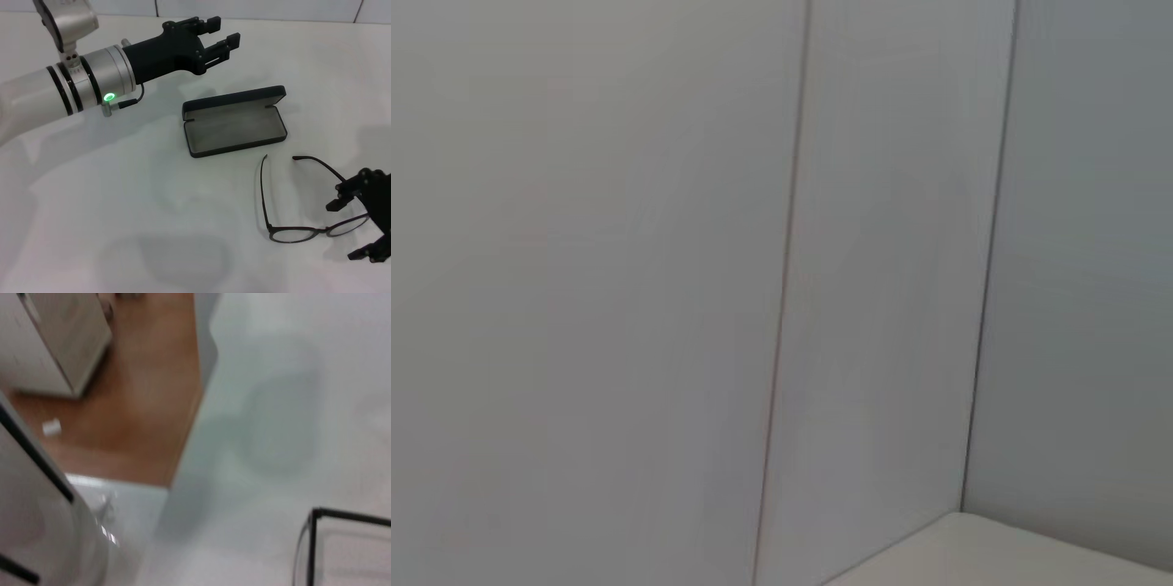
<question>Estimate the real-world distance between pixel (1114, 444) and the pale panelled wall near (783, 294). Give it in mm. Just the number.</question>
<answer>447</answer>
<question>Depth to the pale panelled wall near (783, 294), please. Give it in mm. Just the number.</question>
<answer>542</answer>
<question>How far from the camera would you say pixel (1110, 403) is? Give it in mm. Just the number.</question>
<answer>781</answer>
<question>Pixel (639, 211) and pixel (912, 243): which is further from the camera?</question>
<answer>pixel (912, 243)</answer>
